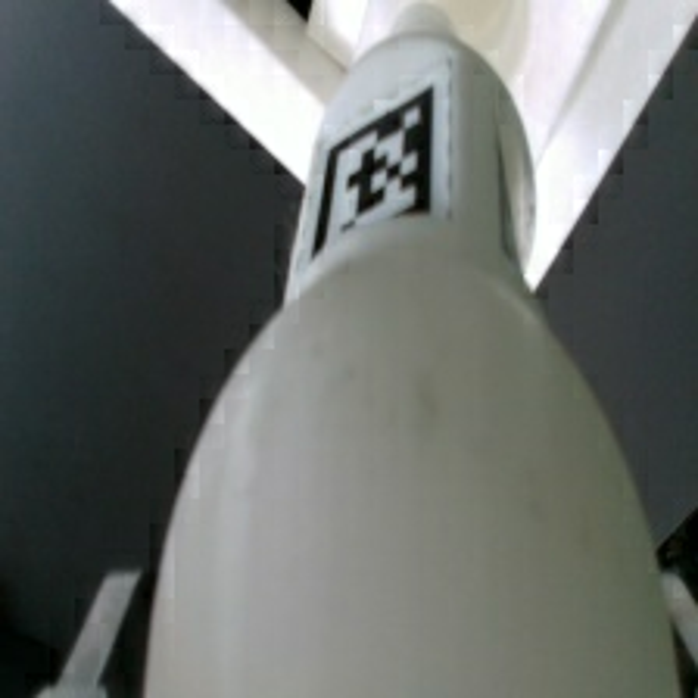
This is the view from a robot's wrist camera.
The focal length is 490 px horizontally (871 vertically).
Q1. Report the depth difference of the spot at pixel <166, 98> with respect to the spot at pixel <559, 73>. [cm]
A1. by 4 centimeters

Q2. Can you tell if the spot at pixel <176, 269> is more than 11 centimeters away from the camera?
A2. yes

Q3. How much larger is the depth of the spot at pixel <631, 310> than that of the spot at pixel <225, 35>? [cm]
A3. The spot at pixel <631, 310> is 6 centimeters farther back.

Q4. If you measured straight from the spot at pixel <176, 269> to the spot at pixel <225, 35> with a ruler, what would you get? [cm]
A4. Around 10 centimeters.

